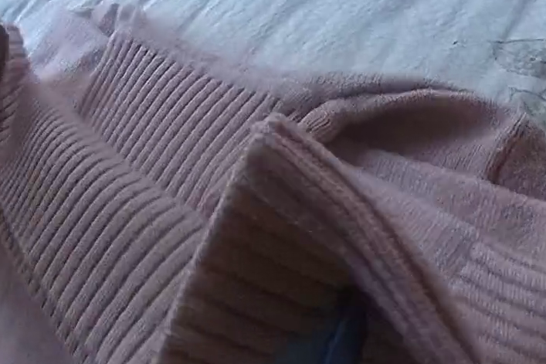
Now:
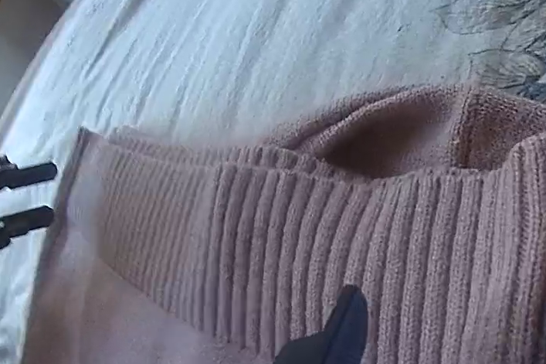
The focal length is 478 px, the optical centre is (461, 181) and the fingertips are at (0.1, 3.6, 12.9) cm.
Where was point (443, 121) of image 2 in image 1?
[491, 129]
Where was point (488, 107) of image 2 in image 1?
[532, 133]
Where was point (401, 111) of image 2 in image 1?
[458, 107]
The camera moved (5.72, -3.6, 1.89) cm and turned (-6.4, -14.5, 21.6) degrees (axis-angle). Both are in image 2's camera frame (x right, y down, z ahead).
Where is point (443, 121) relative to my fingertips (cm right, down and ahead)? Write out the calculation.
In image 1: (491, 129)
Lens distortion: small
With the camera's turn undone = (491, 129) rotated by (6.4, 14.5, -21.6) degrees = (582, 40)
Shift in x = 582 - 443 = 139 px
Pixels from centre = 582 - 461 = 121 px
Depth = (focal length · move right - pixels from centre · move ahead) / shift = (478 · 5.72 - 121 · 1.89) / 139 = (2734.16 - 228.69) / 139 = 2505.47 / 139 = 18.0 cm
Right of the camera = (x - centre x) · depth / focal length = (443 - 461) · 18.0 / 478 = -0.7 cm
Down from the camera = (y - centre y) · depth / focal length = (121 - 181) · 18.0 / 478 = -2.3 cm
Offset = (right, down, depth) - fingertips = (-0.7, -2.3, 18.0) - (0.1, 3.6, 12.9) = (-0.8, -5.9, 5.1) cm
Is that point where the fingertips would close? no
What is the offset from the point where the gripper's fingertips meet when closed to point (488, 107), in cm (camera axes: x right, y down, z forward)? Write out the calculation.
In image 1: (532, 133)
Lens distortion: small
With the camera's turn undone = (532, 133) rotated by (6.4, 14.5, -21.6) degrees = (627, 25)
Shift in x = 627 - 488 = 139 px
Pixels from centre = 627 - 461 = 166 px
Depth = (focal length · move right - pixels from centre · move ahead) / shift = (478 · 5.72 - 166 · 1.89) / 139 = (2734.16 - 313.74) / 139 = 2420.42 / 139 = 17.4 cm
Right of the camera = (x - centre x) · depth / focal length = (488 - 461) · 17.4 / 478 = 1.0 cm
Down from the camera = (y - centre y) · depth / focal length = (107 - 181) · 17.4 / 478 = -2.7 cm
Offset = (right, down, depth) - fingertips = (1.0, -2.7, 17.4) - (0.1, 3.6, 12.9) = (0.9, -6.3, 4.5) cm
Is that point where the fingertips would close? no
